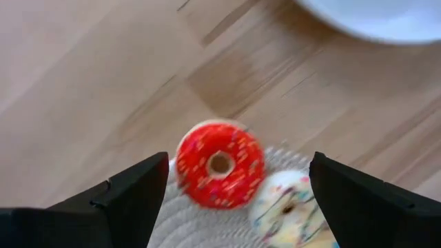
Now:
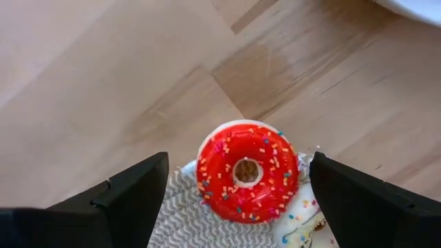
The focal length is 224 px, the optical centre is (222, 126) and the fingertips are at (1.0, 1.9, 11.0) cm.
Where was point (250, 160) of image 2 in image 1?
[222, 154]
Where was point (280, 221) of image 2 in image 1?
[251, 206]
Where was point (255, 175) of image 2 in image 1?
[227, 166]
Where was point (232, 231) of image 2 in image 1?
[212, 218]
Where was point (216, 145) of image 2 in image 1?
[192, 142]
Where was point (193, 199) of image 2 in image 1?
[176, 191]
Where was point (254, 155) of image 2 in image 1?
[225, 149]
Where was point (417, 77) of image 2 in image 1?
[360, 81]
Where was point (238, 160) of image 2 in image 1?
[212, 155]
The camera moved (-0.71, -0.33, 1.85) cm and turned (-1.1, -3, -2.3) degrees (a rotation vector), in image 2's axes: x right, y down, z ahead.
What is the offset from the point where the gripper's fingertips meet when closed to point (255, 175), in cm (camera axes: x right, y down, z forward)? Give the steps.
Match in image 1: (227, 166)
Lens distortion: small
Without the rotation = (227, 166) rotated by (1.1, 3, 2.3) degrees = (237, 162)
Shift in x = 237 - 255 = -18 px
Pixels from centre = 237 - 222 = 15 px
Depth = (focal length · move right - pixels from centre · move ahead) / shift = (224 · (-0.71) - 15 · 1.85) / (-18) = (-159.04 - 27.75) / (-18) = -186.79 / (-18) = 10.4 cm
Right of the camera = (x - centre x) · depth / focal length = (255 - 222) · 10.4 / 224 = 1.5 cm
Down from the camera = (y - centre y) · depth / focal length = (175 - 126) · 10.4 / 224 = 2.3 cm
From the fingertips = (right, down, depth) - fingertips = (1.5, 2.3, 10.4) - (1.0, 1.9, 11.0) = (0.5, 0.4, -0.6) cm
Between the fingers? yes
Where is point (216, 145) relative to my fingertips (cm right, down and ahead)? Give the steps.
Match in image 1: (192, 142)
Lens distortion: small
Without the rotation = (192, 142) rotated by (1.1, 3, 2.3) degrees = (203, 137)
Shift in x = 203 - 216 = -13 px
Pixels from centre = 203 - 222 = -19 px
Depth = (focal length · move right - pixels from centre · move ahead) / shift = (224 · (-0.71) - (-19) · 1.85) / (-13) = (-159.04 - (-35.15)) / (-13) = -123.89 / (-13) = 9.5 cm
Right of the camera = (x - centre x) · depth / focal length = (216 - 222) · 9.5 / 224 = -0.3 cm
Down from the camera = (y - centre y) · depth / focal length = (145 - 126) · 9.5 / 224 = 0.8 cm
From the fingertips = (right, down, depth) - fingertips = (-0.3, 0.8, 9.5) - (1.0, 1.9, 11.0) = (-1.3, -1.1, -1.5) cm
Between the fingers? maybe
